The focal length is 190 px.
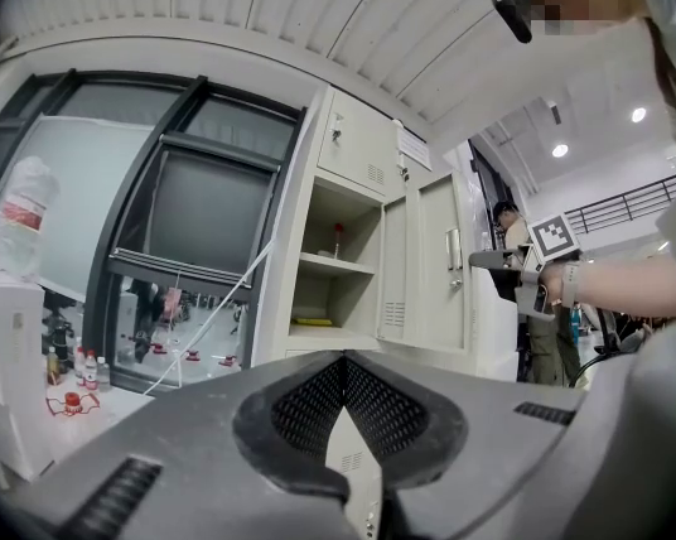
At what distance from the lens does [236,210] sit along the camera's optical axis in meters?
1.135

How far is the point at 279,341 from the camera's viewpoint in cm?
40.3

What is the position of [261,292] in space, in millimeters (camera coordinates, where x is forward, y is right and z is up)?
(1008, -416, -124)

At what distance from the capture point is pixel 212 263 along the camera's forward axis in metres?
1.058

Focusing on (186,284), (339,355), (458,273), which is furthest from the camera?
(186,284)

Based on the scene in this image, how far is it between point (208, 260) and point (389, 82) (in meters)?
2.085

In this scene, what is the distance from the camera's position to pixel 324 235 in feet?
2.910

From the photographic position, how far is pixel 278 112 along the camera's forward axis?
133.4 centimetres

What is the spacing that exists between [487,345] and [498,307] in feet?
0.678

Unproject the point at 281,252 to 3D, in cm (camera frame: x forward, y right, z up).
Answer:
(52.6, -15.8, 4.7)

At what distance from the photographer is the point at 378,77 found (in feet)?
3.958

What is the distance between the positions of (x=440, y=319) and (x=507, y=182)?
6698 mm

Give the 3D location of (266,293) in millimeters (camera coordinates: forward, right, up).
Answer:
(695, -267, -90)

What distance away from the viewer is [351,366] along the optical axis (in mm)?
105

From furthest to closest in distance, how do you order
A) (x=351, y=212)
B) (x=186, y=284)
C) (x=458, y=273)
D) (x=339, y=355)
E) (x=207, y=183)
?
1. (x=207, y=183)
2. (x=186, y=284)
3. (x=351, y=212)
4. (x=458, y=273)
5. (x=339, y=355)

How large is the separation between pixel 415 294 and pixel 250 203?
118.0 cm

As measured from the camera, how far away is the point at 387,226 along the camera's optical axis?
58.4cm

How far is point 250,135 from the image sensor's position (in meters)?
1.279

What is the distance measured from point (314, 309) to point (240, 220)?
78.3 cm

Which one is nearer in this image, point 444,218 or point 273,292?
point 444,218

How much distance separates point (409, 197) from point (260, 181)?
1.112 meters

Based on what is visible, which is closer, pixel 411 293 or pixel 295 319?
pixel 411 293

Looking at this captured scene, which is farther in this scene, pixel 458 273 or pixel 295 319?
pixel 295 319
